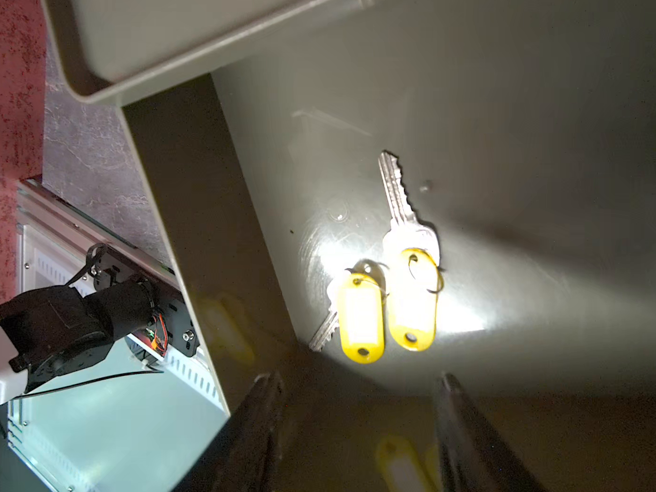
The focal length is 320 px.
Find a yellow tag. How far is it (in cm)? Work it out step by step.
Pixel: (359, 301)
Edges: (357, 274), (362, 363)
Size in the image = √((362 - 357)² + (363 - 274)²) = 89 px
Real size ≈ 4.6 cm
Distance from the camera = focal length × real size / size in the image = 320 × 4.6 / 89 = 16.5 cm
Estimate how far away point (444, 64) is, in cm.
12.5
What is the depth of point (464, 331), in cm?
14.6
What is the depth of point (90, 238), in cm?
47.6
